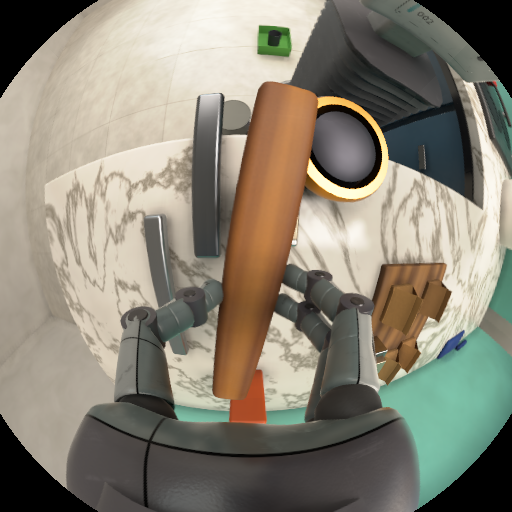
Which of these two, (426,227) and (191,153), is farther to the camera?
(426,227)

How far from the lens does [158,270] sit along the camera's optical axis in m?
0.217

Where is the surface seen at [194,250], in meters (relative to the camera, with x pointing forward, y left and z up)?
(0.220, 0.078, 0.007)

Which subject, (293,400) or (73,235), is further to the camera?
(293,400)

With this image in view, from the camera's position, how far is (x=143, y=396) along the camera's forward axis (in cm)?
3.6

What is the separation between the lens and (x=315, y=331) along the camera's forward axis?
3.61 inches

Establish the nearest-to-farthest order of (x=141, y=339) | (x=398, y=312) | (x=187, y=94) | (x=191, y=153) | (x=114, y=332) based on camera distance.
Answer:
(x=141, y=339)
(x=191, y=153)
(x=398, y=312)
(x=114, y=332)
(x=187, y=94)

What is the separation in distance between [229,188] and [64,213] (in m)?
0.330

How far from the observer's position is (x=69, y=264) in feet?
0.747

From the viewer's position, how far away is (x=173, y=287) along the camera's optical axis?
0.779ft

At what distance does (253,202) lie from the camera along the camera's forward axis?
3.80 inches

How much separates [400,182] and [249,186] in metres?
0.273

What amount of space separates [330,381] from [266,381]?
0.371 metres

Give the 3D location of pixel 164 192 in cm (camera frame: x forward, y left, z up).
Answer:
(20.6, 11.9, 8.3)

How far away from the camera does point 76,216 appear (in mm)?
202

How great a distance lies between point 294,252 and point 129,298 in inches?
11.00

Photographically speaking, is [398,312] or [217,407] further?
[217,407]

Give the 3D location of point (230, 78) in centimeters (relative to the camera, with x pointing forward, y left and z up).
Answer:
(81.2, 17.6, 122.4)

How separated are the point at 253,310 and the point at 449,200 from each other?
45.8cm

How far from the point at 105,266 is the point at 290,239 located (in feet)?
1.000

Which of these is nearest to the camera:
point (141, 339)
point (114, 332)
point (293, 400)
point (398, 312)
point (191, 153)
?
point (141, 339)

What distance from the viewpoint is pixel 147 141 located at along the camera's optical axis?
92.6cm

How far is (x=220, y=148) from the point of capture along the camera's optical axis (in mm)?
184
